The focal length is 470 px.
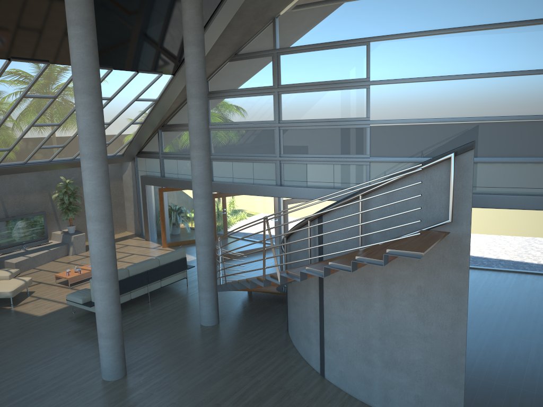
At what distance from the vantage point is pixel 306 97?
11749 mm

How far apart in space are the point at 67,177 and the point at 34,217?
1853 mm

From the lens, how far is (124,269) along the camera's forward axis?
1008cm

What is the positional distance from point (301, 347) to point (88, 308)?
4.64 meters

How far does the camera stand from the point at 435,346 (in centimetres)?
573

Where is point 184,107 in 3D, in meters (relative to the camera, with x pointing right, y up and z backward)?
(-2.65, 2.94, -14.38)

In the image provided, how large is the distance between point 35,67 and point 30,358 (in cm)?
555

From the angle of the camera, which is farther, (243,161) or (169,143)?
(169,143)

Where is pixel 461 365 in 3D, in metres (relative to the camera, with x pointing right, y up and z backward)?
(2.25, -1.92, -5.58)

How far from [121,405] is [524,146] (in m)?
8.99

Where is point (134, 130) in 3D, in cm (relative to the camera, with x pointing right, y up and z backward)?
(-425, 226, -1457)

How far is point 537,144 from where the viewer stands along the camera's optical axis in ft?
31.7

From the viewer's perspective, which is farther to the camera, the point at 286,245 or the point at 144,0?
the point at 144,0

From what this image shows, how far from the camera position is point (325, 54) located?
11.3 m

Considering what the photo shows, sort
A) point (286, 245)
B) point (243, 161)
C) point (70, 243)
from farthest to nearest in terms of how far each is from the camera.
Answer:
point (70, 243) → point (243, 161) → point (286, 245)

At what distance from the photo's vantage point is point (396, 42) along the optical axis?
1047 centimetres

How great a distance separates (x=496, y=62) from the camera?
9.71 meters

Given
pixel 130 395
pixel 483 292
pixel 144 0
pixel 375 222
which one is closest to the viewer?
pixel 375 222

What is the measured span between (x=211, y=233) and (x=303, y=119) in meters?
4.39

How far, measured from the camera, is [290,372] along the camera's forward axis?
24.4 feet

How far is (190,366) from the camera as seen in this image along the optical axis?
7713 millimetres

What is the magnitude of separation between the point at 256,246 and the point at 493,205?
6965 millimetres

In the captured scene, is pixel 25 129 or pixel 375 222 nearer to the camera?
pixel 375 222
